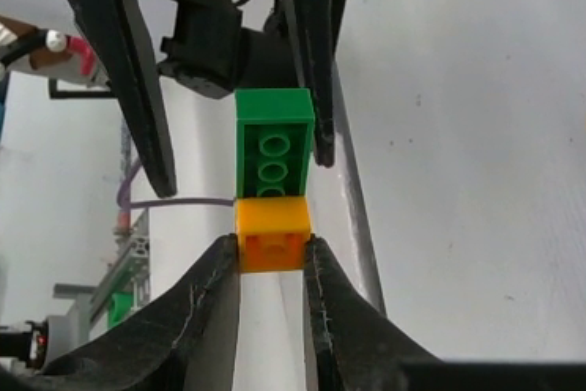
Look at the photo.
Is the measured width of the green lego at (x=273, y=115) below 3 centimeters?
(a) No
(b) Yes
b
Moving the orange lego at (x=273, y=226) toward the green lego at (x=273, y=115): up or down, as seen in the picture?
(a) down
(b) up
b
